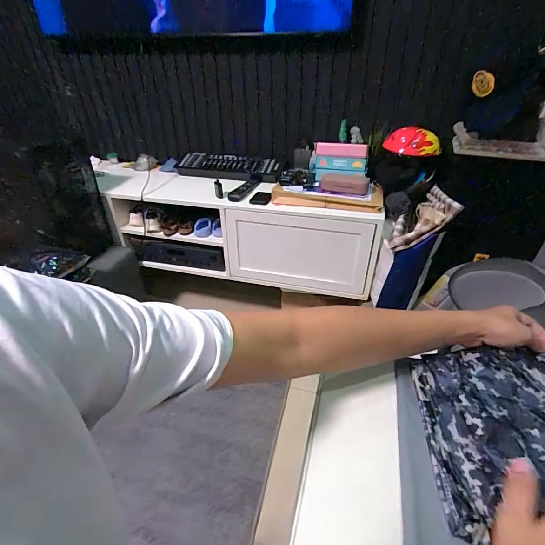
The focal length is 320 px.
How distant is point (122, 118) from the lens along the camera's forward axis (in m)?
1.499

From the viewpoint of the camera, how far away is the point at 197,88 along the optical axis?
1.313 meters

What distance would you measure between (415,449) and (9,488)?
364 mm

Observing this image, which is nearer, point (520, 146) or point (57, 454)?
point (57, 454)

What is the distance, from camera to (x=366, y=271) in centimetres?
119.0

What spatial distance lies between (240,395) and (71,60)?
1506 mm

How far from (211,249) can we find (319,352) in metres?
1.037

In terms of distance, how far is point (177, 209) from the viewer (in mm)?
1293

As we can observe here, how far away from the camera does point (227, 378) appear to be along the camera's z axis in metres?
0.322

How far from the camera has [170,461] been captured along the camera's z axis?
40.93 inches

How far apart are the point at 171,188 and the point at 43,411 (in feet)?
3.841

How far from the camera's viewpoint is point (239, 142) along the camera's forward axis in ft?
5.039

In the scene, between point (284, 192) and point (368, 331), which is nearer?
point (368, 331)

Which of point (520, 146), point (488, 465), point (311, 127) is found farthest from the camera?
point (311, 127)

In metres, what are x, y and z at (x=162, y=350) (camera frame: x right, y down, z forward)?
(-0.086, 0.061, 0.253)

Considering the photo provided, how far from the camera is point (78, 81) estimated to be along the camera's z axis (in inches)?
54.08

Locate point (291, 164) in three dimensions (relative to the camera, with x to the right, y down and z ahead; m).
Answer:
(0.080, -0.458, 1.366)

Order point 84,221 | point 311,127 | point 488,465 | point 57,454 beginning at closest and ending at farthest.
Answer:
point 57,454 → point 488,465 → point 84,221 → point 311,127

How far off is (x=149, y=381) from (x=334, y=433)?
235 millimetres

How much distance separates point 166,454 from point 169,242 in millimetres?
787

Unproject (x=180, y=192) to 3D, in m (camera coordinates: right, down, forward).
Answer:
(-0.353, -0.306, 1.234)

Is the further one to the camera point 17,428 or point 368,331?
point 368,331

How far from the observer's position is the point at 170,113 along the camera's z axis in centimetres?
144.1
